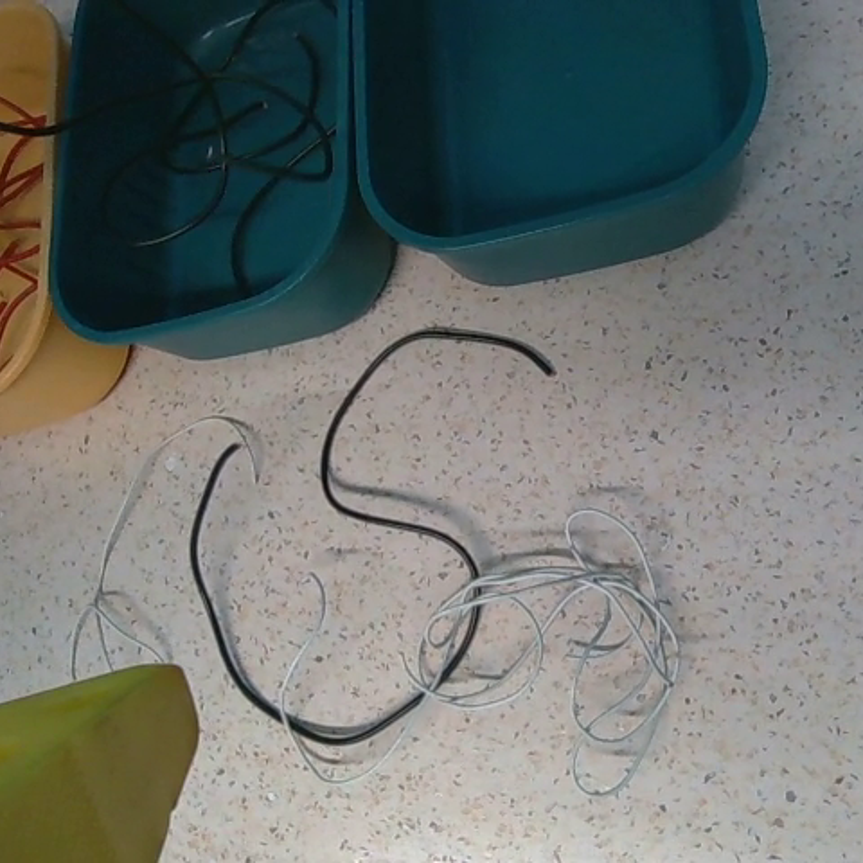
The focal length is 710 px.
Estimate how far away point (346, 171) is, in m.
0.29
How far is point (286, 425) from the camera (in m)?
0.35
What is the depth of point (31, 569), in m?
0.38
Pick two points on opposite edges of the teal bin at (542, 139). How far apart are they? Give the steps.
Physical size ≈ 15.7 cm
Opposite edges: (356, 142), (747, 142)
Size in pixels = 747 - 356 = 391 px
